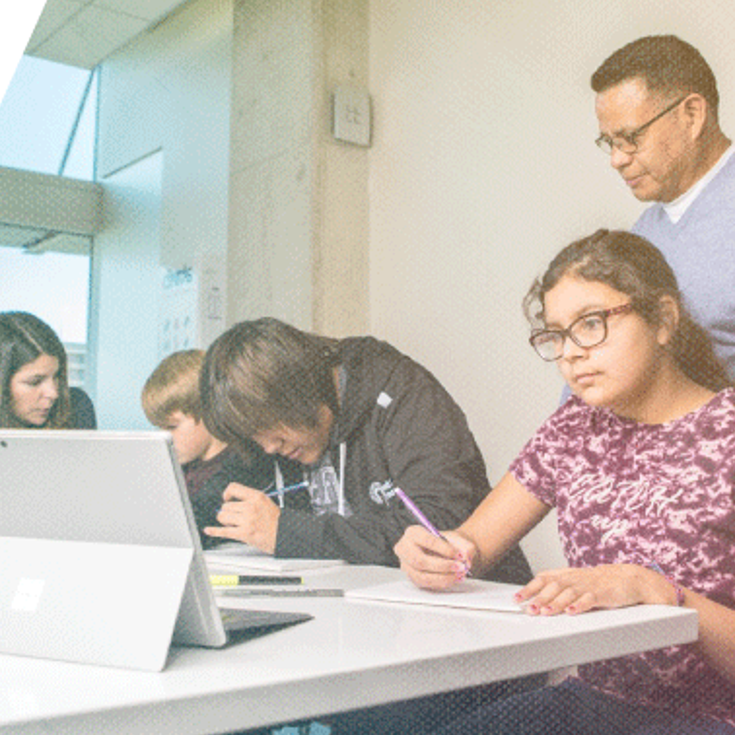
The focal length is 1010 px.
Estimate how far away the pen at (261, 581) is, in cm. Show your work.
Opposite edges: (210, 580), (302, 580)
Physical size across the view: about 11.4 cm
Apparent size = 302 - 210 = 92 px
Distance = focal length * physical size / apparent size = 1010 * 11.4 / 92 = 125.2 cm
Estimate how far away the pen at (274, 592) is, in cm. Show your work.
Opposite edges: (218, 592), (344, 592)
Physical size across the view: about 14.5 cm
Apparent size = 344 - 218 = 126 px
Distance = focal length * physical size / apparent size = 1010 * 14.5 / 126 = 116.2 cm
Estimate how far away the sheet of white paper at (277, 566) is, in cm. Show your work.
Opposite edges: (203, 552), (339, 567)
Physical size across the view: about 20.2 cm
Apparent size = sqrt((339 - 203)^2 + (567 - 552)^2) = 137 px
Distance = focal length * physical size / apparent size = 1010 * 20.2 / 137 = 148.9 cm
